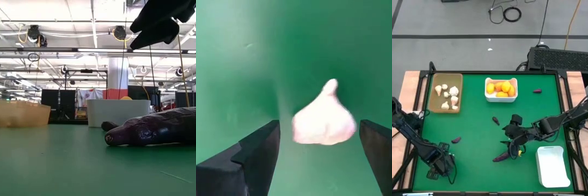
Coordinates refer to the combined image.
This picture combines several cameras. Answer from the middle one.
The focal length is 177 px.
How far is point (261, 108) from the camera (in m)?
0.112
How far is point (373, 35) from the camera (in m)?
0.106
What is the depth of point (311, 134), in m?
0.105
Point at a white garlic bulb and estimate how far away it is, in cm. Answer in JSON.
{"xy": [324, 120], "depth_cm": 10.4}
